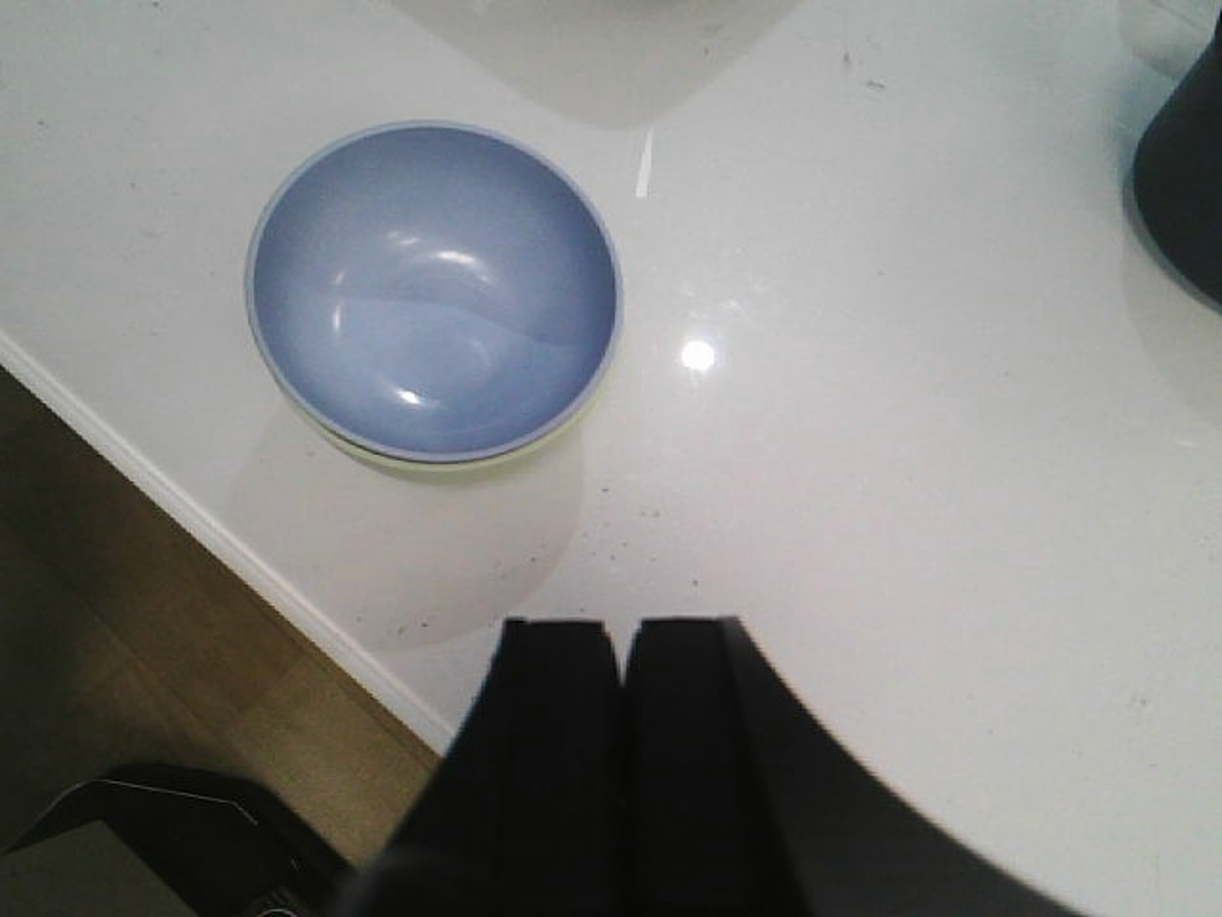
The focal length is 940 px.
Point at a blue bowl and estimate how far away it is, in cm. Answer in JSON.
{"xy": [434, 277], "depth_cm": 39.8}
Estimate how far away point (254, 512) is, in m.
0.377
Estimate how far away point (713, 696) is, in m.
0.098
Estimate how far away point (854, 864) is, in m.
0.073
